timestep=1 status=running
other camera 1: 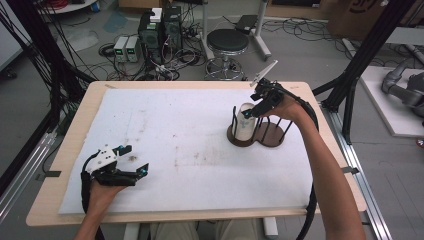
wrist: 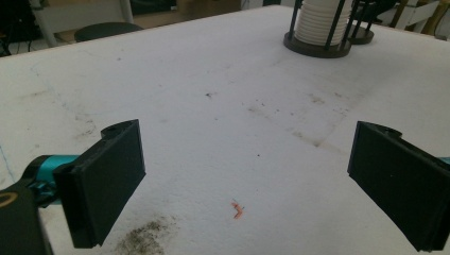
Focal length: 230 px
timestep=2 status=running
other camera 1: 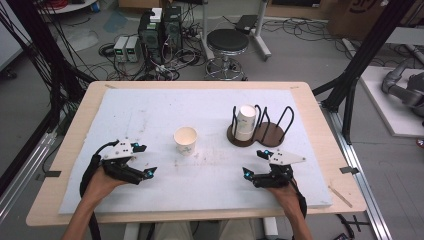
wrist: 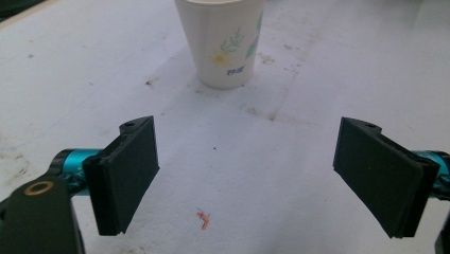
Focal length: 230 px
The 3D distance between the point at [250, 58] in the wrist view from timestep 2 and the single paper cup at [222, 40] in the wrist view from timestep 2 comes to 3.2 cm.
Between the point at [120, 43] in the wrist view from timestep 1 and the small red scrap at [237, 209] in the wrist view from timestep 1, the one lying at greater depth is the point at [120, 43] in the wrist view from timestep 1.
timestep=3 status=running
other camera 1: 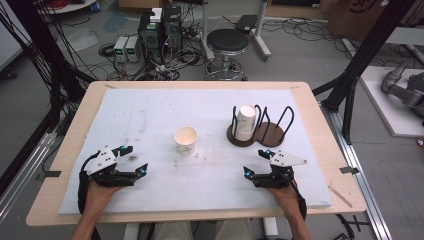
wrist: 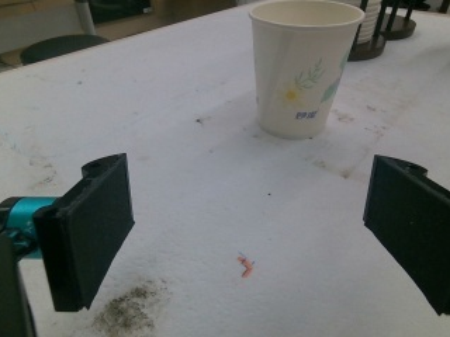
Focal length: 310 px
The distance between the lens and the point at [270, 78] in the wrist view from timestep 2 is 21.4 cm.
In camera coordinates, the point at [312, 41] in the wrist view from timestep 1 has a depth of 35.5 cm.
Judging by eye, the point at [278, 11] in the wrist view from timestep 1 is 60.4 cm from the camera.
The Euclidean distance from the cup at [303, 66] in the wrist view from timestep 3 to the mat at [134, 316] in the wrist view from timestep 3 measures 16.7 cm.
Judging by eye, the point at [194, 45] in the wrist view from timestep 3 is 40.6 cm from the camera.
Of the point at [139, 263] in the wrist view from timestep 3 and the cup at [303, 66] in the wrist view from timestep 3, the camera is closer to the point at [139, 263] in the wrist view from timestep 3.
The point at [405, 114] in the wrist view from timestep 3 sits 25.6 cm from the camera.
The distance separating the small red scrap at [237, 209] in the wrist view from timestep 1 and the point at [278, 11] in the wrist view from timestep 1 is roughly 59.9 cm.
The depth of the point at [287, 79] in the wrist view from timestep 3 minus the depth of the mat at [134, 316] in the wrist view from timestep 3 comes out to 7.5 cm.
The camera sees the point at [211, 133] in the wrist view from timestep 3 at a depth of 23.6 cm.
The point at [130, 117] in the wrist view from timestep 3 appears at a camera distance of 25.9 cm.
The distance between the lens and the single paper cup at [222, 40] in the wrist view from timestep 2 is 16.7 cm.
